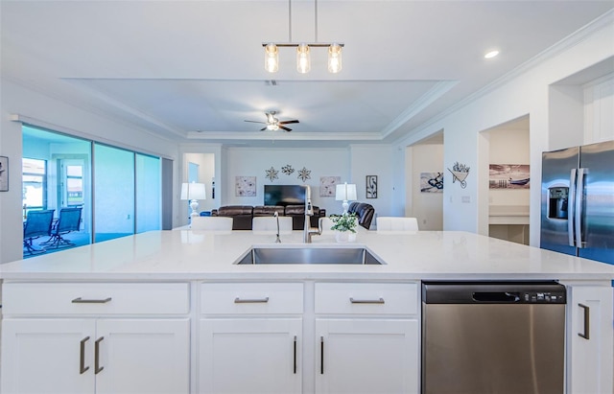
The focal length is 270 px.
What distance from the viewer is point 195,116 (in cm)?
543

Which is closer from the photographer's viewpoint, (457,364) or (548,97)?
(457,364)

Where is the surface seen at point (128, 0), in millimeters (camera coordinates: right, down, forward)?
(-1236, -1358, 1868)

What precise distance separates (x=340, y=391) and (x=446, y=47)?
279 cm

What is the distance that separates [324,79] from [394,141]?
4676mm

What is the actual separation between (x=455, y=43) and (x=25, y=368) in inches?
137

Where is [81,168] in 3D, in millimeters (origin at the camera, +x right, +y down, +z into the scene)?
(-3818, -486, 4570)

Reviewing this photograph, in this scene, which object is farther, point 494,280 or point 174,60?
point 174,60

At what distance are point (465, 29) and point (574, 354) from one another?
229 cm

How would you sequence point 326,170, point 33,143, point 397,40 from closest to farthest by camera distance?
1. point 397,40
2. point 33,143
3. point 326,170

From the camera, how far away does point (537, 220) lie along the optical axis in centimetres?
273

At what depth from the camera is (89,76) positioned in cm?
309

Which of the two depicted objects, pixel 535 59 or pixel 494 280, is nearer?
pixel 494 280

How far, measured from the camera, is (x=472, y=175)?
12.2ft

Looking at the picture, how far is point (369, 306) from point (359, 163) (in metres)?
6.81

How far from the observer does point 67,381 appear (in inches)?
44.8

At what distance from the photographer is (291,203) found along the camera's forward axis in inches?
320

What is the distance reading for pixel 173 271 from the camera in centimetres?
116

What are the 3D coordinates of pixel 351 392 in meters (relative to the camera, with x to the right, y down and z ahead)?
(0.19, 0.84, 1.16)

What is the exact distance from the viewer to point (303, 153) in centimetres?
835

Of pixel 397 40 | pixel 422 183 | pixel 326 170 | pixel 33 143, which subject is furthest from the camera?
pixel 326 170

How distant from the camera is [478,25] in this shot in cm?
214

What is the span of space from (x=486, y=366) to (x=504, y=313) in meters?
0.23
